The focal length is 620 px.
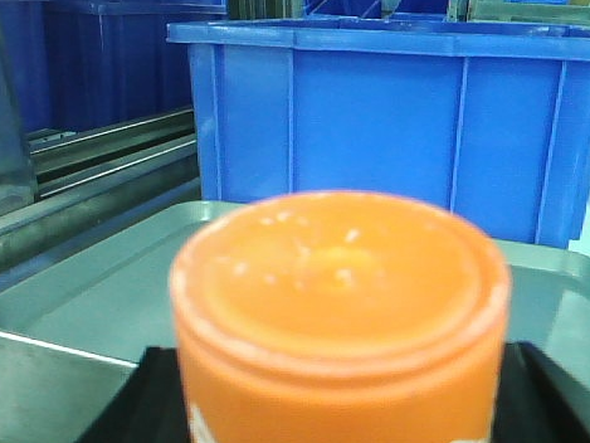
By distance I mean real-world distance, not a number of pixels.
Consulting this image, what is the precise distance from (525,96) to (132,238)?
312 millimetres

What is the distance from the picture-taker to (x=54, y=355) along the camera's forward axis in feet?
1.03

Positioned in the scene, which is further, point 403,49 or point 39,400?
point 403,49

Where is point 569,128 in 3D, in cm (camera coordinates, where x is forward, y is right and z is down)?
(44.3, 20.0, -6.8)

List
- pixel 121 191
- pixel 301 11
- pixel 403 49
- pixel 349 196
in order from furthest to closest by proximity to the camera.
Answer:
pixel 301 11 > pixel 121 191 > pixel 403 49 > pixel 349 196

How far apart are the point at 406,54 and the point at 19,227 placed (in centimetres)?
31.6

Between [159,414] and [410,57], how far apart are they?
41.3 centimetres

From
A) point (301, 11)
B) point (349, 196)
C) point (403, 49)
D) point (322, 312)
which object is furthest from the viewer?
point (301, 11)

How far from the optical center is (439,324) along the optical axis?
0.07 meters

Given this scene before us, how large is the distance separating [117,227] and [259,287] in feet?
1.67

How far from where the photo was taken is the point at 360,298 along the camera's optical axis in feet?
0.26

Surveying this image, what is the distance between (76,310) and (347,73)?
0.26 meters

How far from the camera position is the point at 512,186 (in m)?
0.47

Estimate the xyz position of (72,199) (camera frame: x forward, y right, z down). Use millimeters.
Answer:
(538, -188, -19)

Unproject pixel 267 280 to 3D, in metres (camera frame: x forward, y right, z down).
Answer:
(0.084, -0.004, 0.008)

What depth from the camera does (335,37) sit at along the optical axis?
18.33 inches

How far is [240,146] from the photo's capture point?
0.54m

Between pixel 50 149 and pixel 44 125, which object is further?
pixel 44 125

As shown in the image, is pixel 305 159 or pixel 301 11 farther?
pixel 301 11

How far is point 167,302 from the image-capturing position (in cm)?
41.7

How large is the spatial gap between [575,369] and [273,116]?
0.989ft

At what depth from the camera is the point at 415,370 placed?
0.07 m

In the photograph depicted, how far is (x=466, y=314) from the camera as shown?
3.01 inches
